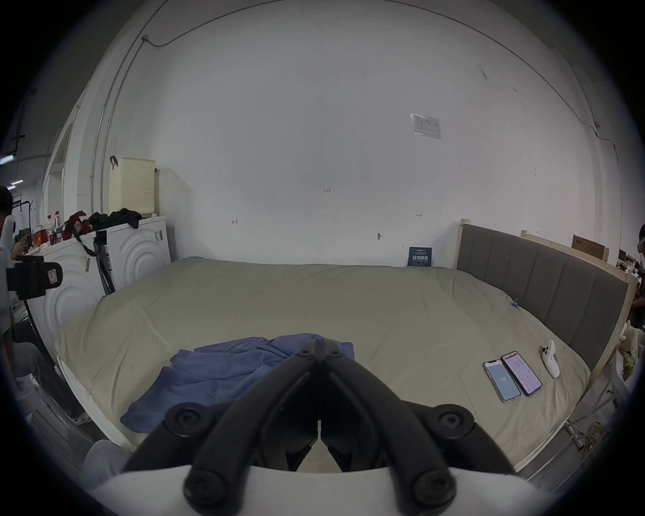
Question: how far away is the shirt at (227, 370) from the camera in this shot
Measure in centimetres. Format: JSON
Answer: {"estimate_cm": 35.2}

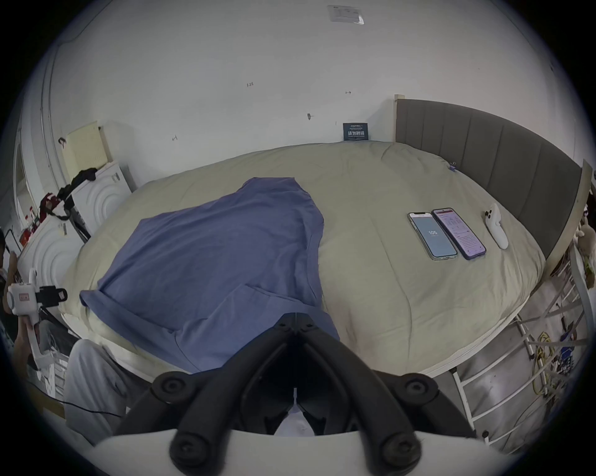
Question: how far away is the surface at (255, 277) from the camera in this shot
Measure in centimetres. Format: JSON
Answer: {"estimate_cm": 28.1}

